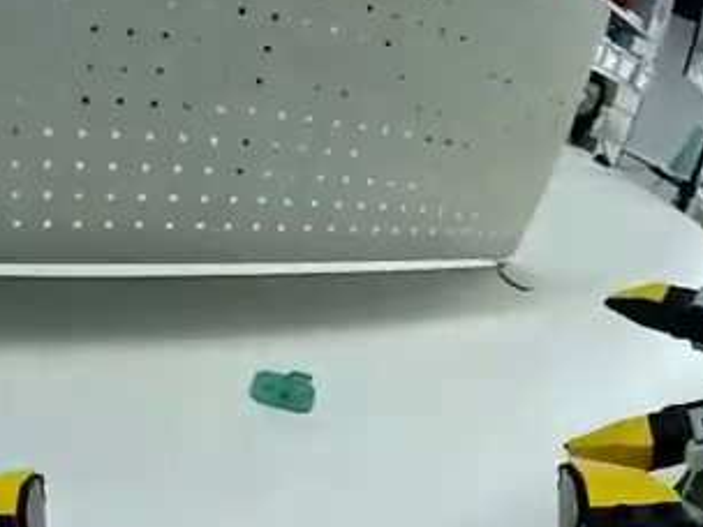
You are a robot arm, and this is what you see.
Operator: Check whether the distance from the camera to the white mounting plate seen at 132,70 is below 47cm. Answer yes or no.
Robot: Yes.
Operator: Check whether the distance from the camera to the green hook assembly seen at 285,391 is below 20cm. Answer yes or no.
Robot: No.
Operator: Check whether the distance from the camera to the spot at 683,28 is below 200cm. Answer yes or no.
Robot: No.
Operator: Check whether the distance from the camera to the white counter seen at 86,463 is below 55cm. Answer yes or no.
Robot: Yes.
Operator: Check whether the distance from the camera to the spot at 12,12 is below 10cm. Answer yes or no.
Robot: No.
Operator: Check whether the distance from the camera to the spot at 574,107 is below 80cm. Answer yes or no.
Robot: Yes.
